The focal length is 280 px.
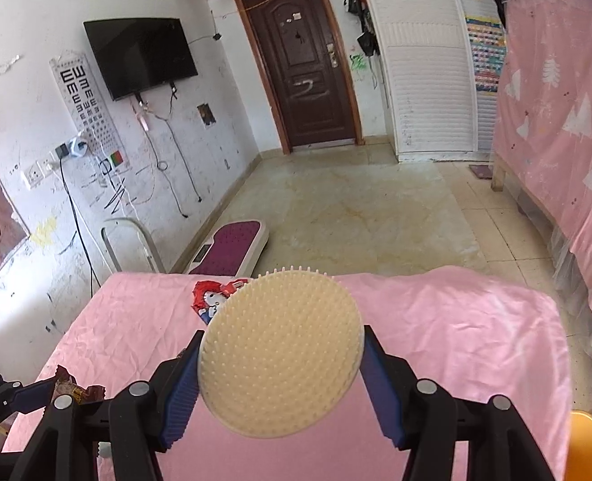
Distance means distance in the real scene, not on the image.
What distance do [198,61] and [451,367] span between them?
253.9 cm

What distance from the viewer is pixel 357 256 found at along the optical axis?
1426 mm

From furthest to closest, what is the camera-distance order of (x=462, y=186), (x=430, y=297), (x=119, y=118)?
(x=462, y=186) → (x=119, y=118) → (x=430, y=297)

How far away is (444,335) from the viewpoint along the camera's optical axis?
0.183 m

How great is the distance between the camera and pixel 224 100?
2.323 meters

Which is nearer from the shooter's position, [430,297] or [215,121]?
[430,297]

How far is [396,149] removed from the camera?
2216 millimetres

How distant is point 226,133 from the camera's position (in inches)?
92.49

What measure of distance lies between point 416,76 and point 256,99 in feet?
5.408

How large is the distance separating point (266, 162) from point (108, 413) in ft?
9.871

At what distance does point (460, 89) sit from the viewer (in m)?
1.725

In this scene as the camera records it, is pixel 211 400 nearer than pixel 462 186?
Yes

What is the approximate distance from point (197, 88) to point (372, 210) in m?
1.654

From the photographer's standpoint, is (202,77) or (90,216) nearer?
(90,216)

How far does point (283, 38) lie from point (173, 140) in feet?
5.495

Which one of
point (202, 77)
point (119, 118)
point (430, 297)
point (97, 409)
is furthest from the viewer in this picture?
point (202, 77)

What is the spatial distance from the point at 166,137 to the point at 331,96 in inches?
69.40

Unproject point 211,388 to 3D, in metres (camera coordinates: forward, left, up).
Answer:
(0.088, 0.031, -0.054)

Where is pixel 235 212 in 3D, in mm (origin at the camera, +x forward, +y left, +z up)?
(2159, 480, 228)

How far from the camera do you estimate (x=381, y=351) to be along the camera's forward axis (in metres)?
0.093

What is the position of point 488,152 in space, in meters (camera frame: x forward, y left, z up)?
(1.965, -1.742, 0.838)

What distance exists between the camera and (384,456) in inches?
4.99

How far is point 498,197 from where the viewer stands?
1.548 meters
